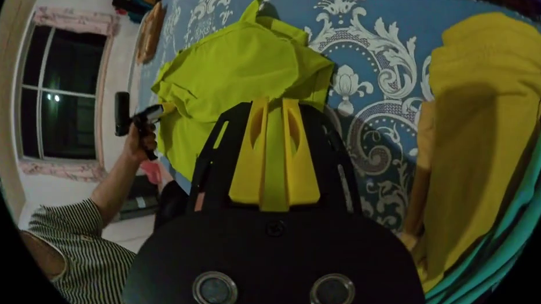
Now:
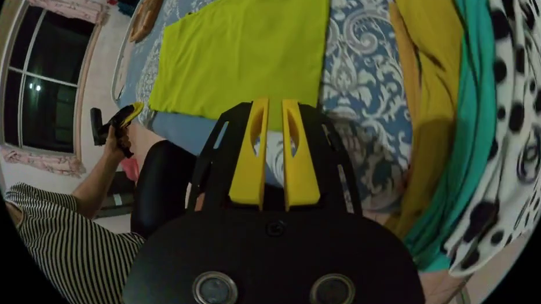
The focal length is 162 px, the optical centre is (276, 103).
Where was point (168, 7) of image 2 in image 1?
[166, 32]
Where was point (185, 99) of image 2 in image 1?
[184, 158]
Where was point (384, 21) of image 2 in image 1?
[407, 127]
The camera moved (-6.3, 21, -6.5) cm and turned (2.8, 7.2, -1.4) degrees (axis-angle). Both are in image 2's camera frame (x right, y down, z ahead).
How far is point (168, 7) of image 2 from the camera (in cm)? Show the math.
In image 1: (166, 32)
Lens distortion: too large to triangulate
Depth by eye ≈ 83.2 cm
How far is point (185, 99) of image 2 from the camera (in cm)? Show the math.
In image 1: (184, 158)
Lens distortion: too large to triangulate
Depth by eye ≈ 48.5 cm
